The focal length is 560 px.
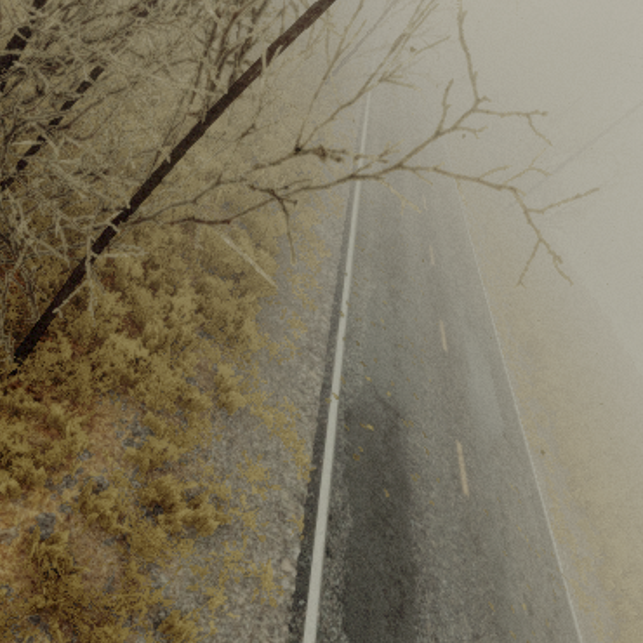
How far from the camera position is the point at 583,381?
88.1 feet

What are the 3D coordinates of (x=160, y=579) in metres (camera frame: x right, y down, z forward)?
(-1.77, 2.84, 5.82)

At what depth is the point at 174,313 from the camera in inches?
326

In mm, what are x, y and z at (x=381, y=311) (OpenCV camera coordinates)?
(1459, -207, 14148)

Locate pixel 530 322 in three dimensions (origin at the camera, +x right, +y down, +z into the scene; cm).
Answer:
(954, 12, 2647)

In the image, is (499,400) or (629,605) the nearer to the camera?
(629,605)

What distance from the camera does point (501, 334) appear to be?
2156 cm

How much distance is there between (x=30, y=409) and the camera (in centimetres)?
596

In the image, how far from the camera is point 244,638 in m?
6.13

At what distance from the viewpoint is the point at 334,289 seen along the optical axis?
13.4 metres

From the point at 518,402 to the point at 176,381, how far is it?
1426 centimetres

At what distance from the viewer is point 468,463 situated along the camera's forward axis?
12413 mm

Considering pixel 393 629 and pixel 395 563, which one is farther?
pixel 395 563

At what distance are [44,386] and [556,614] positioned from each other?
10815mm

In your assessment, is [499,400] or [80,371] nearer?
[80,371]

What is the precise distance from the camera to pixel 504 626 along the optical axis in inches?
378

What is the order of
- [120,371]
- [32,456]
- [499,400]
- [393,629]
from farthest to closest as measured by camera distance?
[499,400]
[393,629]
[120,371]
[32,456]

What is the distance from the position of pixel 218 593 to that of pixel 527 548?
8.47m

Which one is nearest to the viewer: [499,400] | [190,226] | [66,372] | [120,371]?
[66,372]

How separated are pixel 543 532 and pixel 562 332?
17.4m

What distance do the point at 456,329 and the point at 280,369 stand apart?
8.95m
